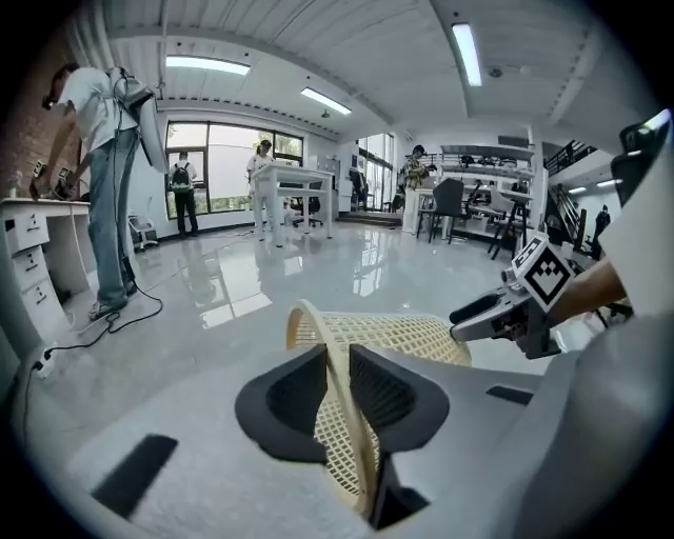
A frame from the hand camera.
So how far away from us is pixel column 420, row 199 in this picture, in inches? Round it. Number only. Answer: 93
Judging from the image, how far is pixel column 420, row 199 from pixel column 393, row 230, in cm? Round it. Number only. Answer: 81
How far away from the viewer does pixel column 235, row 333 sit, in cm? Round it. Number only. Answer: 44
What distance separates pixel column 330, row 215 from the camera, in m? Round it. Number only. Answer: 1.91
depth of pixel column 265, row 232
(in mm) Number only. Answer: 2554
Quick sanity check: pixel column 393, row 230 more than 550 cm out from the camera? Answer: nope
